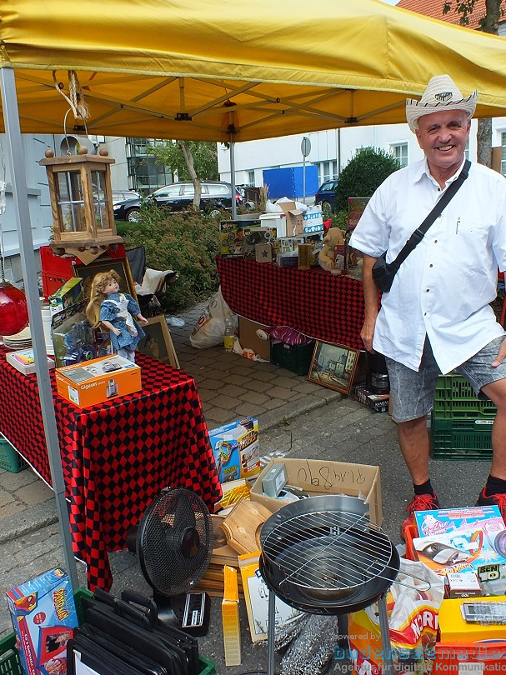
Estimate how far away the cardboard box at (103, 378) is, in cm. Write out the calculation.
Opposite edges: (57, 390), (140, 369)
Actual size ≈ 36.0 cm
Apparent size = √((140 - 57)² + (390 - 369)²) = 86 px
Focal length ≈ 560 px
Distance = focal length · actual size / apparent size = 560 · 36.0 / 86 = 234.4 cm
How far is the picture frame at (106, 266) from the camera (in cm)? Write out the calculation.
Opposite edges: (74, 274), (132, 276)
Actual size ≈ 33.0 cm
Apparent size = √((132 - 74)² + (276 - 274)²) = 58 px
Distance = focal length · actual size / apparent size = 560 · 33.0 / 58 = 318.6 cm
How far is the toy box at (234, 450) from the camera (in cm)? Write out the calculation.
Opposite edges: (234, 420), (234, 480)
Actual size ≈ 33.6 cm
Apparent size = 480 - 420 = 60 px
Distance = focal length · actual size / apparent size = 560 · 33.6 / 60 = 313.6 cm
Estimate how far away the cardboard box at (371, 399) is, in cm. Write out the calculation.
Opposite edges: (352, 394), (388, 405)
Actual size ≈ 28.6 cm
Apparent size = √((388 - 352)² + (405 - 394)²) = 38 px
Distance = focal length · actual size / apparent size = 560 · 28.6 / 38 = 421.5 cm
